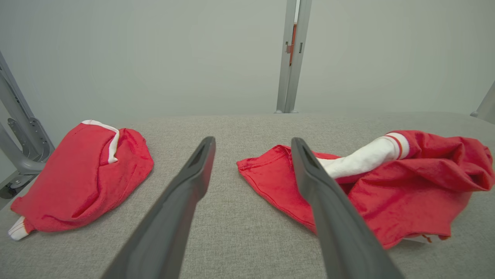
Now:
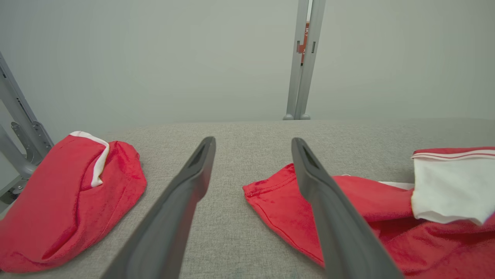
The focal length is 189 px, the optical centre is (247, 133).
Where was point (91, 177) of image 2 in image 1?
[107, 155]
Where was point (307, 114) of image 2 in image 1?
[296, 110]
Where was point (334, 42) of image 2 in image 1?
[319, 43]
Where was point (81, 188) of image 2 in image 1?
[100, 164]
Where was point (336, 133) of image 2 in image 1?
[318, 123]
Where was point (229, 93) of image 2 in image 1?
[223, 90]
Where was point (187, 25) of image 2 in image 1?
[183, 26]
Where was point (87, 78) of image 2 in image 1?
[86, 75]
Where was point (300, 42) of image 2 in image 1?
[288, 43]
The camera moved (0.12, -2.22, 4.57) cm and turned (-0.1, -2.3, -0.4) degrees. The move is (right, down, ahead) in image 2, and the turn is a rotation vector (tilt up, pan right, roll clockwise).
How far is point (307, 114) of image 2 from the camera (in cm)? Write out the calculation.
Match in image 1: (296, 110)
Lens distortion: small
Corrected for the turn = (296, 110) rotated by (0.1, 2.3, 0.4) degrees = (304, 110)
Shift in y = 110 - 114 = -4 px, too small to triangulate
Depth by eye ≈ 74.9 cm
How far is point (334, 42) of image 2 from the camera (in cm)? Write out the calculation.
Match in image 1: (319, 43)
Lens distortion: small
Corrected for the turn = (319, 43) rotated by (0.1, 2.3, 0.4) degrees = (329, 42)
Shift in x = 329 - 334 = -5 px, too small to triangulate
Depth by eye ≈ 61.4 cm
